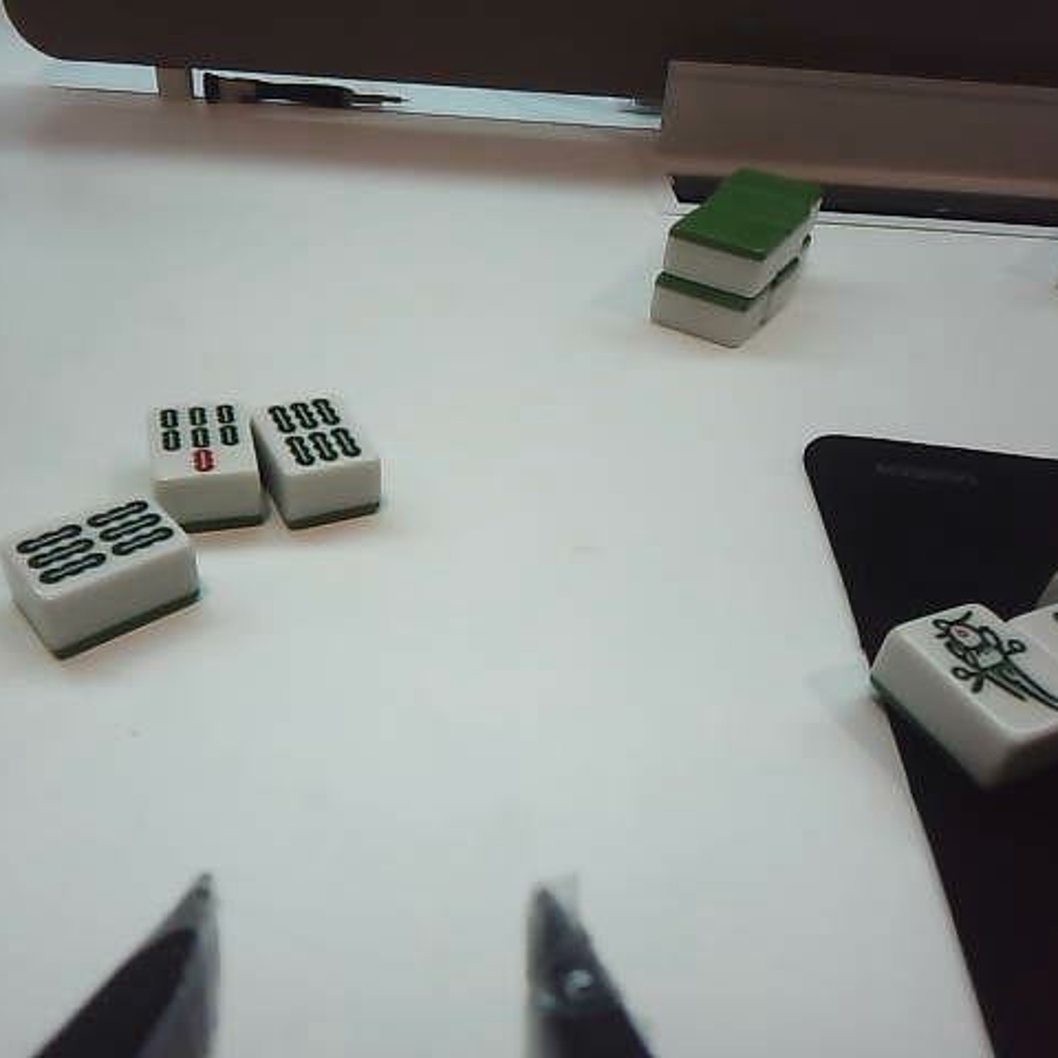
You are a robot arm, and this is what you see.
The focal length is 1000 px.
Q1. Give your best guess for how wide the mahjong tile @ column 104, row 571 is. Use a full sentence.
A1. The span of the mahjong tile @ column 104, row 571 from edge to edge is 5.0 cm.

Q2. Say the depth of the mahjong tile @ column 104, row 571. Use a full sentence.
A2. Judging by eye, the mahjong tile @ column 104, row 571 is 28.2 cm from the camera.

